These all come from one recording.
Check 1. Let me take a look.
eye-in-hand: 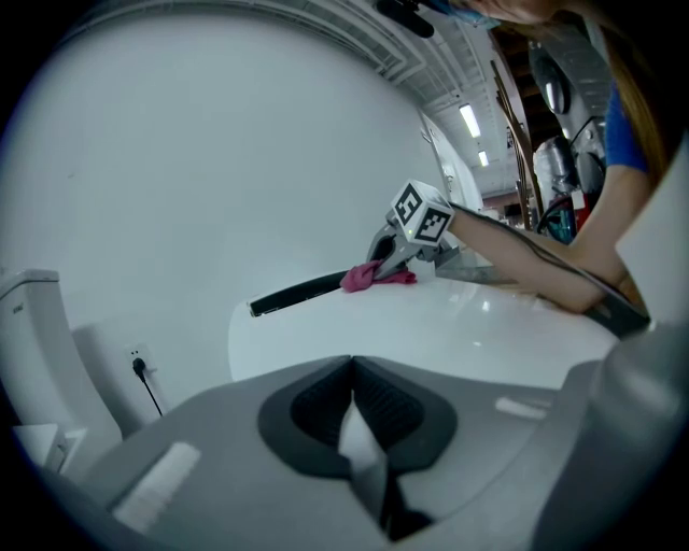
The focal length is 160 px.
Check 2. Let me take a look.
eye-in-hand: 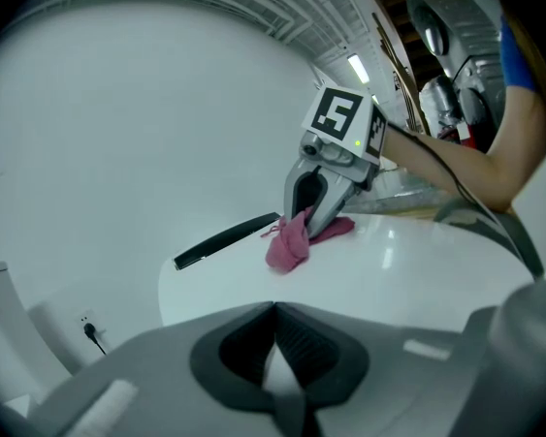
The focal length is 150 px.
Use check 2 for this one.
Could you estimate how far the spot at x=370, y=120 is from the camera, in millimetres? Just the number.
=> 116
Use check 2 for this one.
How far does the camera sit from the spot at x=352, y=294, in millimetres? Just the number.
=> 119
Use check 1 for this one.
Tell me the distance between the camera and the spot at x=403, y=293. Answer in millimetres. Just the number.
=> 277
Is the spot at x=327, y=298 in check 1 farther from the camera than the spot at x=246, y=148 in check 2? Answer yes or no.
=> No.
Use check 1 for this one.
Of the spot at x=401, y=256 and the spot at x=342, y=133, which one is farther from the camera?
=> spot at x=342, y=133
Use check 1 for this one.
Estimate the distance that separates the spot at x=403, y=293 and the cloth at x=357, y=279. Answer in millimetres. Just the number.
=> 87
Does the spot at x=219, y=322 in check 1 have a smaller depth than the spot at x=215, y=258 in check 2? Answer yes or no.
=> No.
